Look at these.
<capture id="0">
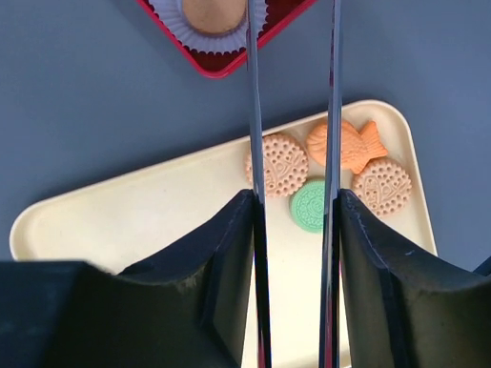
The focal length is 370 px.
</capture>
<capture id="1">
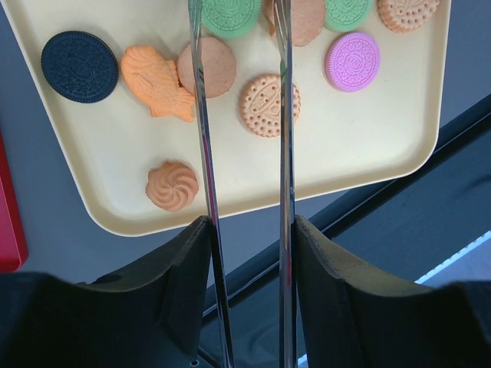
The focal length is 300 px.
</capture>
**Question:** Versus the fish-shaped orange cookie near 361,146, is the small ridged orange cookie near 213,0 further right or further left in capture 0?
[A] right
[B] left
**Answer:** B

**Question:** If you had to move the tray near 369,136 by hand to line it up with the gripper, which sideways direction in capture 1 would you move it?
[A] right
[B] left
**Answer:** B

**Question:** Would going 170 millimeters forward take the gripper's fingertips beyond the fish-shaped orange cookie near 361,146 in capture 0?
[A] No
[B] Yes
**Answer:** B

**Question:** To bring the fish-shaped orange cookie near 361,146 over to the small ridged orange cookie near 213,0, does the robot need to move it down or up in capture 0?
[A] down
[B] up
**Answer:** B

